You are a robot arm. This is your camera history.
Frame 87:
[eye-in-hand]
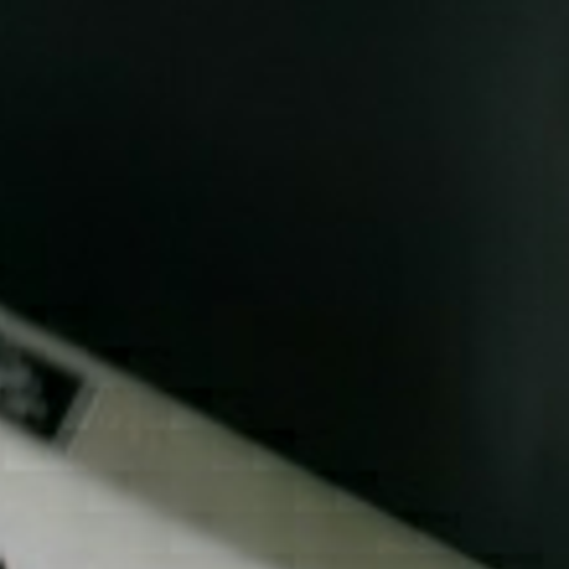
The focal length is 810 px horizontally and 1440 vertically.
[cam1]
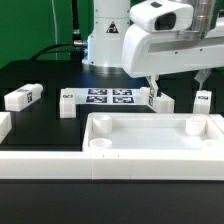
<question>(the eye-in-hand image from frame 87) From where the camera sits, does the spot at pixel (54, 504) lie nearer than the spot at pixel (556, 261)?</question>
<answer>yes</answer>
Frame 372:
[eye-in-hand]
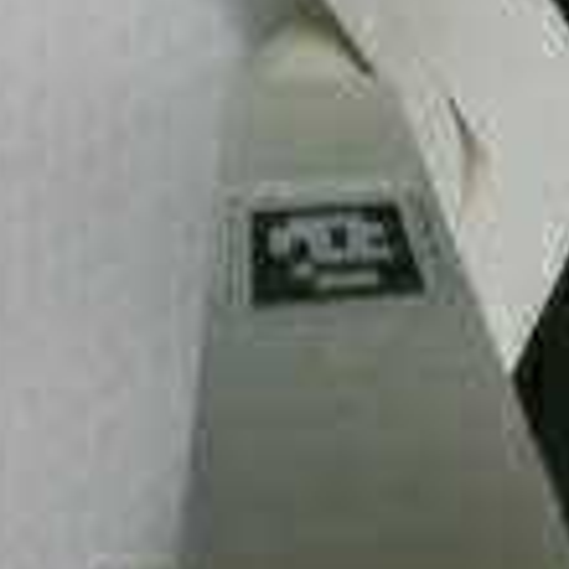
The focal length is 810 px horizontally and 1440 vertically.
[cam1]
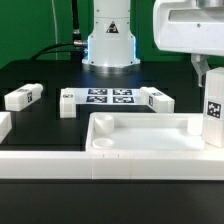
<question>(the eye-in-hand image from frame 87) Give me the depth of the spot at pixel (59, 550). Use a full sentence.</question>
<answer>The depth of the spot at pixel (59, 550) is 0.148 m.</answer>
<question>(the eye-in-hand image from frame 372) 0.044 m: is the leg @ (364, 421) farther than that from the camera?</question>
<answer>yes</answer>
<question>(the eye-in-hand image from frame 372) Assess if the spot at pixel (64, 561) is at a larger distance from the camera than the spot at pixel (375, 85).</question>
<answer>yes</answer>
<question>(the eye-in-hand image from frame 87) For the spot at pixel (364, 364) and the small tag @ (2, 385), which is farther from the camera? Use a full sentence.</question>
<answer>Between the spot at pixel (364, 364) and the small tag @ (2, 385), the greater distance from the camera belongs to the spot at pixel (364, 364).</answer>
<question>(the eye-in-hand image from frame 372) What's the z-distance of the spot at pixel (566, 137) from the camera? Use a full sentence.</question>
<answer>The camera depth at the spot at pixel (566, 137) is 0.161 m.</answer>
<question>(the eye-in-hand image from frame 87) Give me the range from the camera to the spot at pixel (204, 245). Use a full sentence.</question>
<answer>The photo places the spot at pixel (204, 245) at a depth of 0.147 m.</answer>
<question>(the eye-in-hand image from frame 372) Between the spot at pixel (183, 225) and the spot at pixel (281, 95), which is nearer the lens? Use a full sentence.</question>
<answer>In the comparison between the spot at pixel (281, 95) and the spot at pixel (183, 225), the closer to the camera is the spot at pixel (281, 95).</answer>
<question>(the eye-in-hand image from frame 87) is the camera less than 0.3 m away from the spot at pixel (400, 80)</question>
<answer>yes</answer>
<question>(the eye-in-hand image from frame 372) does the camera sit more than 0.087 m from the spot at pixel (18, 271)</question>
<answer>yes</answer>
